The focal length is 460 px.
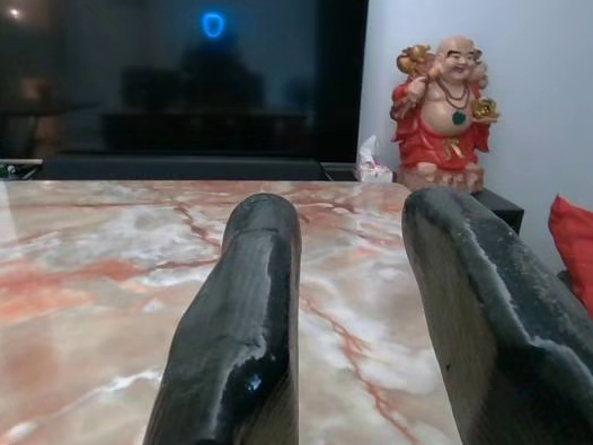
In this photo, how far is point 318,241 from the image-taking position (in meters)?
0.536

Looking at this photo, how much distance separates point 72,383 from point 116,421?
52mm

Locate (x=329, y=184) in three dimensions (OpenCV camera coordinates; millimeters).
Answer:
(56, -65, 786)

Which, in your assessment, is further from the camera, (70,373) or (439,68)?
(439,68)

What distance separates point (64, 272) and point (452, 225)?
45.1cm

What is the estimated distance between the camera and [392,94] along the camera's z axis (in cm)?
131.4

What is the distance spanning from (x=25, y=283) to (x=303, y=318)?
26.4 cm

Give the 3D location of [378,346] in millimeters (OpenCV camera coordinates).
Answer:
(60, 92, 339)

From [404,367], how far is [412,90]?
1.068 metres

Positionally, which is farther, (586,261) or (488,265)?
(586,261)

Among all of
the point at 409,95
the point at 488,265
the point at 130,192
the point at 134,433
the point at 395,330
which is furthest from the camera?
the point at 409,95

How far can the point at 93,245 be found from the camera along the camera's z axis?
51.0cm

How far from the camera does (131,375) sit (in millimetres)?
303

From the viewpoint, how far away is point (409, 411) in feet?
0.902

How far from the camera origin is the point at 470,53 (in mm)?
1274

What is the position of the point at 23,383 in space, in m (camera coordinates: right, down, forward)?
(-0.177, 0.104, 0.294)

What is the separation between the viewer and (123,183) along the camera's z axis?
773 mm

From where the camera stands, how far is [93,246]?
0.510m

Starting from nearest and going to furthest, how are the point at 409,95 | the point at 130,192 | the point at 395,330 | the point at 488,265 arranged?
1. the point at 488,265
2. the point at 395,330
3. the point at 130,192
4. the point at 409,95

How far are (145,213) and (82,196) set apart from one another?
144 mm

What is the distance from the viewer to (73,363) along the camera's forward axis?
0.313m

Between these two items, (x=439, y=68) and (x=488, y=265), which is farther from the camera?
(x=439, y=68)
